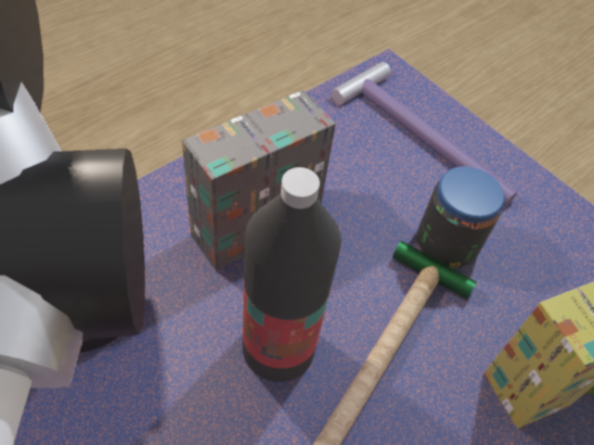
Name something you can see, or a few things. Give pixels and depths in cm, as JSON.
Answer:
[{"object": "box", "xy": [250, 169], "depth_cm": 69.8}, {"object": "jar", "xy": [460, 216], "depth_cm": 76.4}, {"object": "bottle", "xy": [288, 278], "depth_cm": 55.0}]

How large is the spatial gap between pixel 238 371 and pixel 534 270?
1.382 feet

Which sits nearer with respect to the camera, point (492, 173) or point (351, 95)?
point (492, 173)

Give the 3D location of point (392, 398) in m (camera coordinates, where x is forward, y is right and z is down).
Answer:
(0.736, 0.110, 0.204)

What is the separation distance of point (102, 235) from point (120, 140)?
1566 mm

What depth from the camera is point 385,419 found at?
2.364 ft

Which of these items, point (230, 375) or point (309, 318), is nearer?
point (309, 318)

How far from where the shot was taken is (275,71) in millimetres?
2035

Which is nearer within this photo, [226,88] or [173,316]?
[173,316]

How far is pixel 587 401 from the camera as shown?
2.470 ft

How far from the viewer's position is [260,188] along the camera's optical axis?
2.423 feet

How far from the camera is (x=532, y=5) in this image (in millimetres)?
2371

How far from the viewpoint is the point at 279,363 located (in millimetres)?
695

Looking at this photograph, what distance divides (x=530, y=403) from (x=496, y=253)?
240 millimetres

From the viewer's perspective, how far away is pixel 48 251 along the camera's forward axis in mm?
312

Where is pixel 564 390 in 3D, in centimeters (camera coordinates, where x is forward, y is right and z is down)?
(64.3, 27.2, 17.1)

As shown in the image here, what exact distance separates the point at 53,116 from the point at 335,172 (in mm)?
1212

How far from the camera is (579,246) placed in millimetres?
890
